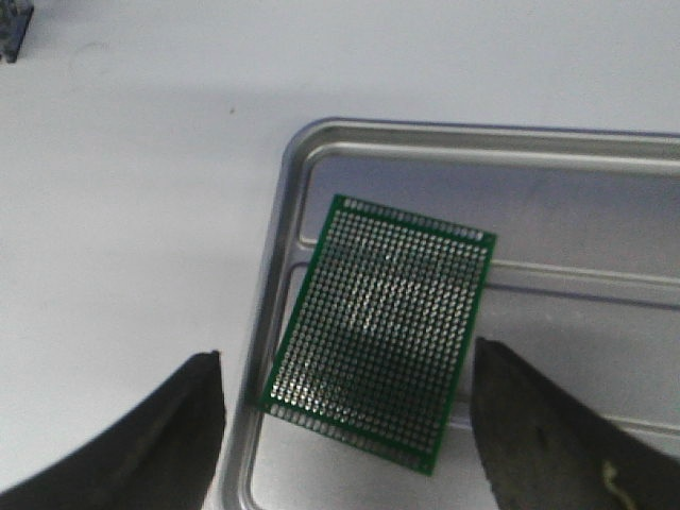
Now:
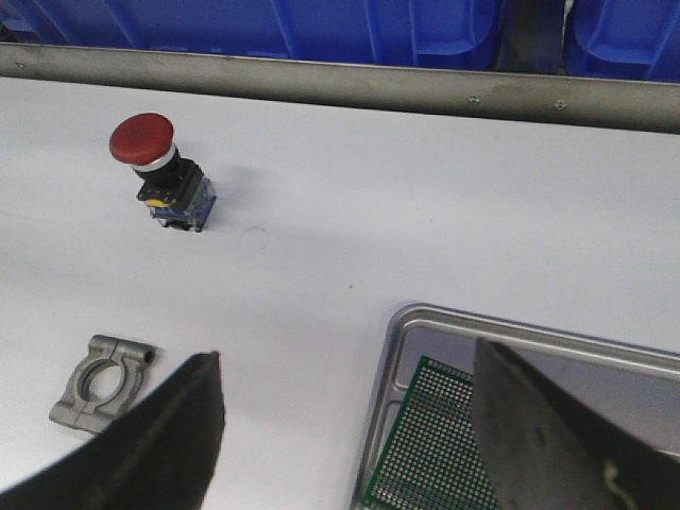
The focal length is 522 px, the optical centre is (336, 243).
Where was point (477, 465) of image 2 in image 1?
[418, 337]
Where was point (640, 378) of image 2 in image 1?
[656, 182]
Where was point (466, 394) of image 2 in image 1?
[399, 239]
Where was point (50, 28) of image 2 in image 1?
out of view
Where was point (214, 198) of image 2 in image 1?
[30, 9]
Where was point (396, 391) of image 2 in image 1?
[302, 250]
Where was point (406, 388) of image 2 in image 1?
[314, 243]
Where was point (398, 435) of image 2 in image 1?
[306, 308]
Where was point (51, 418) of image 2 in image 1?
out of view
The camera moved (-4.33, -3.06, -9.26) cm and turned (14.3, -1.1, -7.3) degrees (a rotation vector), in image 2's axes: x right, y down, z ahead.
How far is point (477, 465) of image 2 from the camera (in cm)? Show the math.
Match in image 1: (418, 337)
Lens distortion: small
With the camera's turn undone = (418, 337) rotated by (-14.3, 1.1, 7.3) degrees = (413, 493)
Parallax in x = 413 − 477 = -64 px
Pixels from centre = 413 − 336 = 77 px
Depth = (focal length × move right − pixels from centre × move ahead) ÷ parallax = (522 × (-4.33) − 77 × (-9.26)) ÷ (-64) = (-2260.26 − (-713.02)) ÷ (-64) = -1547.24 ÷ (-64) = 24.2 cm
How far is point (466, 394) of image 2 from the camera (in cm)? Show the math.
Match in image 1: (399, 239)
Lens distortion: small
With the camera's turn undone = (399, 239) rotated by (-14.3, 1.1, 7.3) degrees = (403, 381)
Parallax in x = 403 − 466 = -63 px
Pixels from centre = 403 − 336 = 67 px
Depth = (focal length × move right − pixels from centre × move ahead) ÷ parallax = (522 × (-4.33) − 67 × (-9.26)) ÷ (-63) = (-2260.26 − (-620.42)) ÷ (-63) = -1639.84 ÷ (-63) = 26.0 cm
